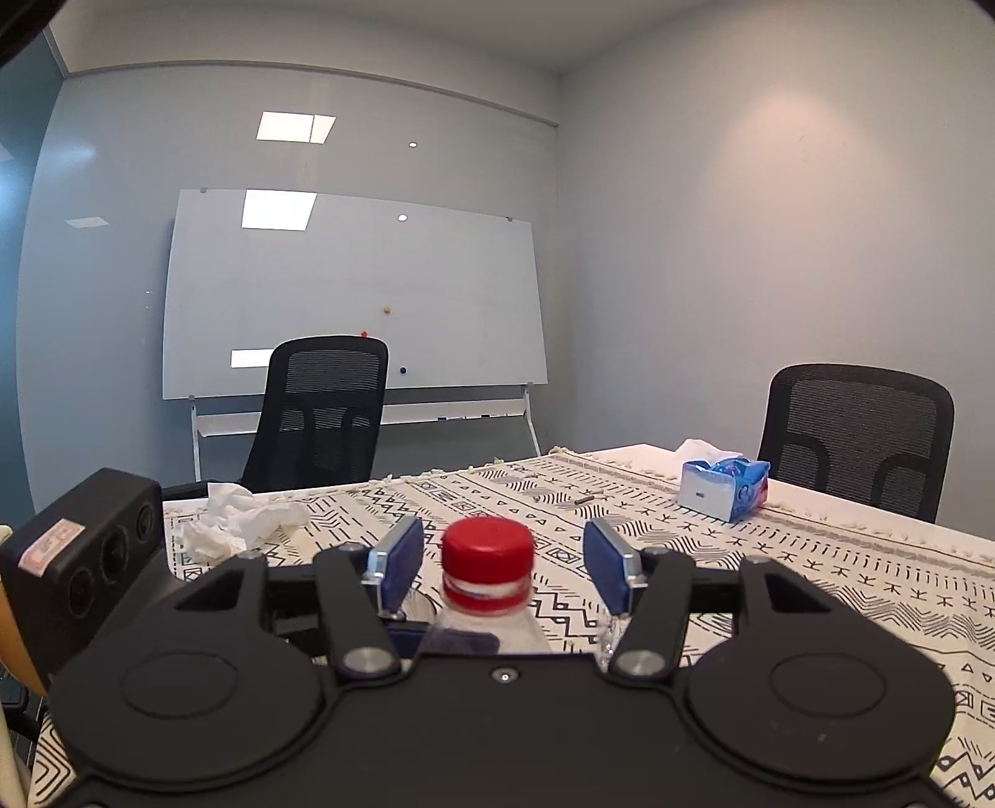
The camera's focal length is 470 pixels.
Input: Would a hand coming straight in from the right edge of the frame pass the red cap near (482,548)'s horizontal position before reaching the tissue pack's?
Output: no
Input: Suppose a depth sensor's output is colored so far things are bright and near things are dark. Which of the red cap near (482,548) or the tissue pack shows up darker?
Output: the red cap
Input: To crop the tissue pack out of this picture while leaving the red cap near (482,548) in, which edge, right or left, should the crop come from?
Output: right
Input: Raising the minimum range of a depth filter until one of the red cap near (482,548) or the tissue pack is dropped, which goes first?
Output: the red cap
Input: If a lidar swept both from the same distance, which of the red cap near (482,548) or the tissue pack would it hit with more beams?
Output: the tissue pack
